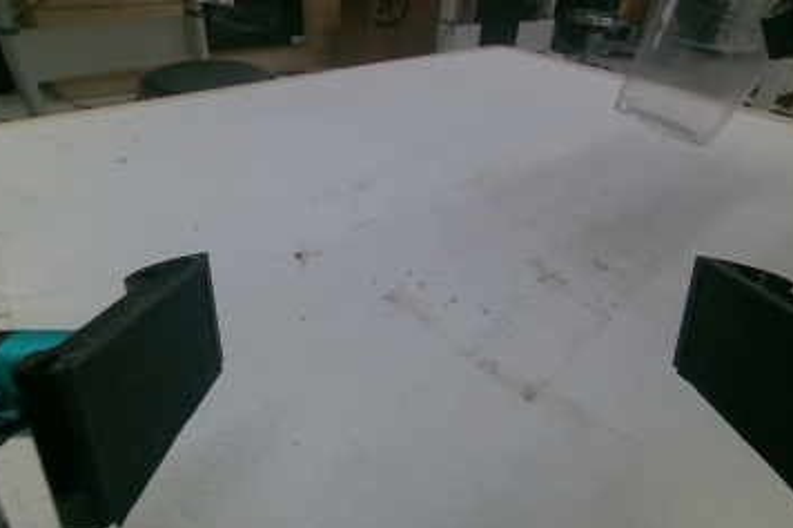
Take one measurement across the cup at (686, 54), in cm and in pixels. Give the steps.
Real span ≈ 5.3 cm
Endpoints: (643, 38), (756, 82)
Apparent span = √((756 - 643)² + (82 - 38)²) = 121 px
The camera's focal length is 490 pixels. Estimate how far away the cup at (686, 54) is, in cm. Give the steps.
Distance = focal length × real span / apparent span = 490 × 5.3 / 121 = 21.5 cm
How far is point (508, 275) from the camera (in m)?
0.228
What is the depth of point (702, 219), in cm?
29.0
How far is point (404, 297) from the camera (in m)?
0.209
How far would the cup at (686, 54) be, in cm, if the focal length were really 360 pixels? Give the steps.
Distance = focal length × real span / apparent span = 360 × 5.3 / 121 = 15.8 cm
